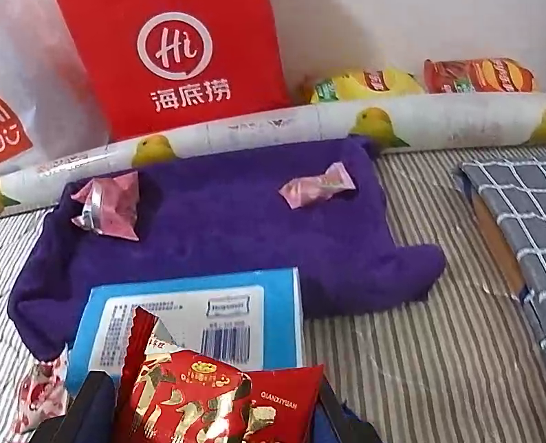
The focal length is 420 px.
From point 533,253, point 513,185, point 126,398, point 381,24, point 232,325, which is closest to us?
point 126,398

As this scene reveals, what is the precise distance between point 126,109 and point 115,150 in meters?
0.063

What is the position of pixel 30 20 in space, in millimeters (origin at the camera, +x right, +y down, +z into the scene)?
(-284, -261, 419)

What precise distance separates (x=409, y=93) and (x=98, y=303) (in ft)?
1.495

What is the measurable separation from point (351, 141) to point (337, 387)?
0.852ft

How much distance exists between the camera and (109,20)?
413 millimetres

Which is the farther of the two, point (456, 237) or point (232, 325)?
point (456, 237)

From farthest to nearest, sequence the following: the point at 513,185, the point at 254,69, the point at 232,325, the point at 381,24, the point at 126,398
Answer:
the point at 381,24, the point at 254,69, the point at 513,185, the point at 232,325, the point at 126,398

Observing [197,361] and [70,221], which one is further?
[70,221]

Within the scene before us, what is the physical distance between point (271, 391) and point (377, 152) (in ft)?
1.327

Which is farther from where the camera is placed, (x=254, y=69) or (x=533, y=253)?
(x=254, y=69)

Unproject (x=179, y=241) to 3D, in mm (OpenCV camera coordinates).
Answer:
(-92, 19, 414)

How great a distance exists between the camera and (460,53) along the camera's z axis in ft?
1.879

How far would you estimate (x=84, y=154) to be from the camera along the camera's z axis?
18.57 inches

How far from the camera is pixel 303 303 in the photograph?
31.1cm

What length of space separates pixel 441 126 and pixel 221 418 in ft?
1.465

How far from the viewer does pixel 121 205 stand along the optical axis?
418 mm

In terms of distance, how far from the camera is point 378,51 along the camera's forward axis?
0.575m

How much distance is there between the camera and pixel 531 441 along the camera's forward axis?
0.219 m

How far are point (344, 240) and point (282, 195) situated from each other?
9.8 centimetres

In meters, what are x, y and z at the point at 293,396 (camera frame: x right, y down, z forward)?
(0.006, 0.046, 0.105)

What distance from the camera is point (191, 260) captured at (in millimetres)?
389

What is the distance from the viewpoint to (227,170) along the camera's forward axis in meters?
0.472
